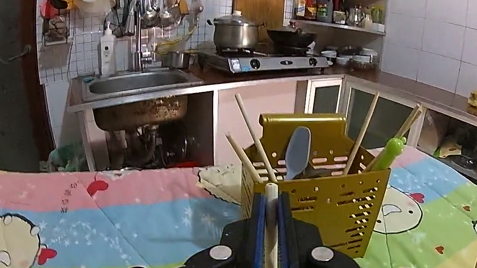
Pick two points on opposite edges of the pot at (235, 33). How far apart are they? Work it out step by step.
Actual size ≈ 22.8 cm
Edges: (214, 30), (258, 29)
Size in pixels = √((258 − 214)² + (30 − 29)²) = 44 px
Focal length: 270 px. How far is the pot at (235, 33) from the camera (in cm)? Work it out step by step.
Distance from the camera = focal length × actual size ÷ size in pixels = 270 × 22.8 ÷ 44 = 139.9 cm
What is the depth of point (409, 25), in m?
1.757
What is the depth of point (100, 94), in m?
0.909
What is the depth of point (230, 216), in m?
0.370
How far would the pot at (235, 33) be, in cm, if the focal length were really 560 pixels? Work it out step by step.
Distance from the camera = focal length × actual size ÷ size in pixels = 560 × 22.8 ÷ 44 = 290.2 cm
